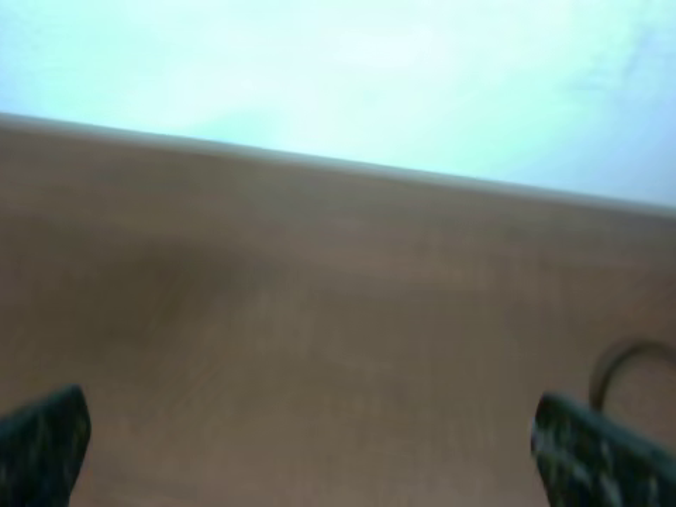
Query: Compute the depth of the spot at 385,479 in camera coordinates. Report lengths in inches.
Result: 13.9 inches
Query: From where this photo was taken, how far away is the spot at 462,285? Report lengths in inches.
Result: 18.0 inches
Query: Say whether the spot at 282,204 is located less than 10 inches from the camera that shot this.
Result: no
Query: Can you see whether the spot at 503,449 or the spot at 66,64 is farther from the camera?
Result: the spot at 66,64
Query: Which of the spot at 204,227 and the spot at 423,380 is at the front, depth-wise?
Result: the spot at 423,380
